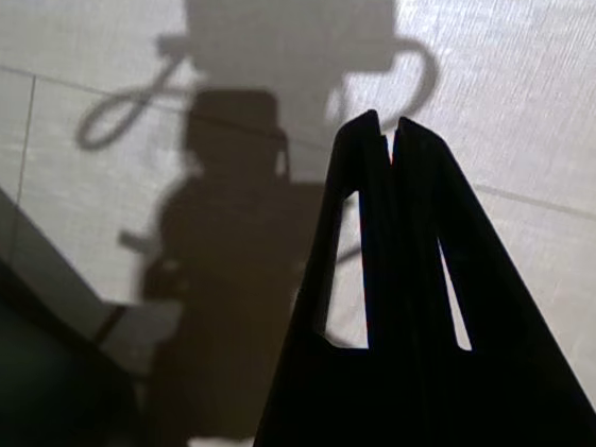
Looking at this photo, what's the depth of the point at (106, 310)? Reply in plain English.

The point at (106, 310) sits about 51 centimetres away.

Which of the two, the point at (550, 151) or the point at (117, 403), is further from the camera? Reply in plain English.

It's the point at (117, 403).

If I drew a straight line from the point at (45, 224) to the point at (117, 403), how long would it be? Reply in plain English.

It comes to 15 centimetres.

